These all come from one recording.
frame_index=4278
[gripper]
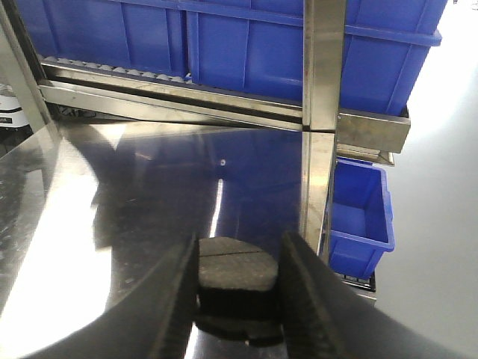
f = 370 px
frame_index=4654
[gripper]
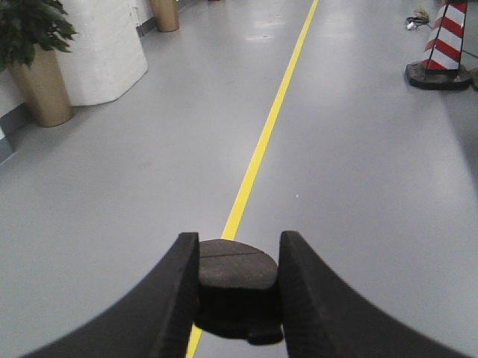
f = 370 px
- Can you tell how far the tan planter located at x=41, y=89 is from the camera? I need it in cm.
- I'd say 230.5 cm.
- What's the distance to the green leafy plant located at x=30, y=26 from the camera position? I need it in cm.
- It's roughly 198.7 cm from the lens.
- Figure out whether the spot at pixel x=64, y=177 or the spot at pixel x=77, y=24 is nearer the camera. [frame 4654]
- The spot at pixel x=64, y=177 is the nearer one.
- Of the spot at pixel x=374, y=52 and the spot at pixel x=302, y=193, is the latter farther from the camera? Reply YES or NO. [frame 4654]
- NO
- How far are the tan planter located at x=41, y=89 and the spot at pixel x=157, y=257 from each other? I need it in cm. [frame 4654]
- 151.9 cm
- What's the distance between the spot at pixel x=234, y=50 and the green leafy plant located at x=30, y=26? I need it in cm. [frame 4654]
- About 173.5 cm apart.
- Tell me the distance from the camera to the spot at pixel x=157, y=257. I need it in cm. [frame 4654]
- 140.9 cm or so.
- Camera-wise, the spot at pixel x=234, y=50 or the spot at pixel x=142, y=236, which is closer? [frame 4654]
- The spot at pixel x=142, y=236, it seems.
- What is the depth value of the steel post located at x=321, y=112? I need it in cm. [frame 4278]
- The steel post located at x=321, y=112 sits about 65.8 cm away.
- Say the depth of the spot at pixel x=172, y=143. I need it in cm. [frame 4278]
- That's 66.0 cm.
